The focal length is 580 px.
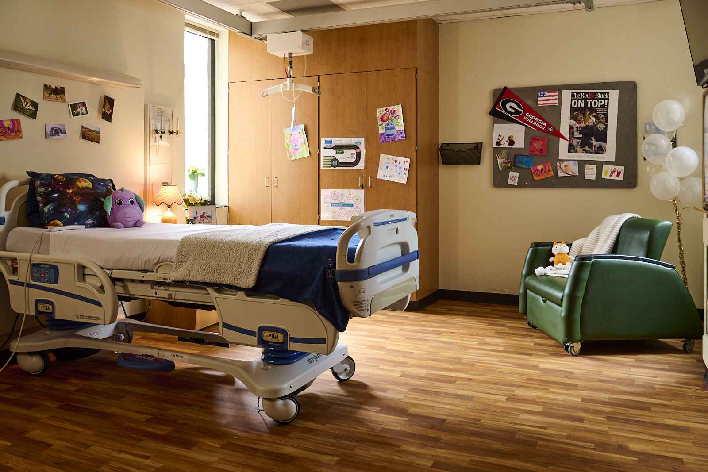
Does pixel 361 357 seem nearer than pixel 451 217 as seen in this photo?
Yes

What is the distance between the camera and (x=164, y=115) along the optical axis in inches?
189

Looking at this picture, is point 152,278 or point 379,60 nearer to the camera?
point 152,278

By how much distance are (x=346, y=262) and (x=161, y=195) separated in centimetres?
254

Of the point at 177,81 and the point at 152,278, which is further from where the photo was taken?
the point at 177,81

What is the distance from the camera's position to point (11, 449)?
243cm

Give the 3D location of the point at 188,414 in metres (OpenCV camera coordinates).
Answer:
(-0.81, 0.88, 2.85)

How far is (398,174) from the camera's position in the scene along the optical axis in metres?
5.19

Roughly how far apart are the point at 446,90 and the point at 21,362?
4.23 metres

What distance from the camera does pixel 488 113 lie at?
5.49 meters

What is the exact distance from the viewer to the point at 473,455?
94.6 inches

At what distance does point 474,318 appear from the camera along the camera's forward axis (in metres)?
4.96

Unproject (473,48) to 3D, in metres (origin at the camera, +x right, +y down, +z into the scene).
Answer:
(1.13, -1.78, 5.52)

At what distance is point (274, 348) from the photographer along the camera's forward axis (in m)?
2.88

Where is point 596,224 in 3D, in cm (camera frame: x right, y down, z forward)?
(217, -10, 519)

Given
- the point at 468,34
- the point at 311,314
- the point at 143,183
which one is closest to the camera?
the point at 311,314

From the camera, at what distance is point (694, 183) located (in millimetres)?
4211

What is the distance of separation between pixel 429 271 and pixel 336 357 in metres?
2.42

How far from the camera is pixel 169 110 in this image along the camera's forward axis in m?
4.87

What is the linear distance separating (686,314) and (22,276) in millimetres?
4177

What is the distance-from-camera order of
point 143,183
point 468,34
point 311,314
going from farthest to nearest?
point 468,34, point 143,183, point 311,314

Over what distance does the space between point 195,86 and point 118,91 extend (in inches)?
60.1

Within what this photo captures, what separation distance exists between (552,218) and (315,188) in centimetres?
222
